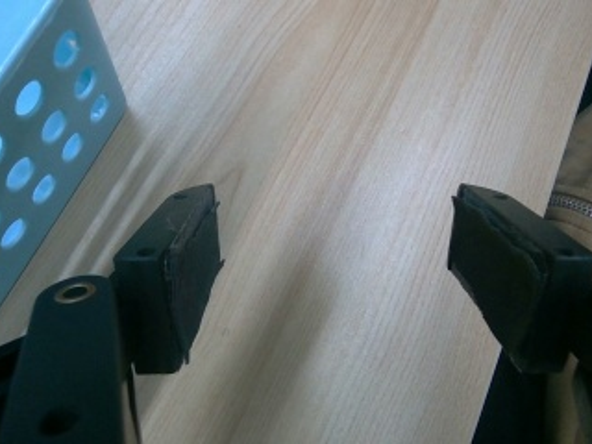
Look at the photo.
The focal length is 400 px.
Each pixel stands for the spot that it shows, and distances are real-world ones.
Input: Estimate the distance that separates the point at <69, 167> and the point at <111, 204>.
Output: 20 millimeters
Input: Please report the distance between the lens and the point at <143, 265>.
Options: 72 millimeters | 50 millimeters
Output: 72 millimeters
Input: distance camera the point at <111, 204>
Options: 146 millimeters | 211 millimeters
Output: 146 millimeters
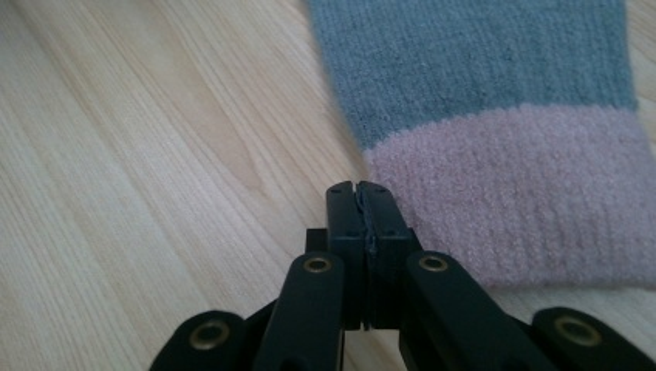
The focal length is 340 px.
Input: Estimate the distance that separates the point at <483, 268> and the point at <47, 147>.
Options: 92 millimeters | 343 millimeters | 661 millimeters | 178 millimeters
Output: 178 millimeters
Input: Please report the distance between the lens and the point at <483, 268>.
Options: 106 millimeters | 172 millimeters | 457 millimeters | 280 millimeters
Output: 106 millimeters
Input: distance camera the point at <274, 87>
Options: 293 millimeters | 134 millimeters
Output: 134 millimeters
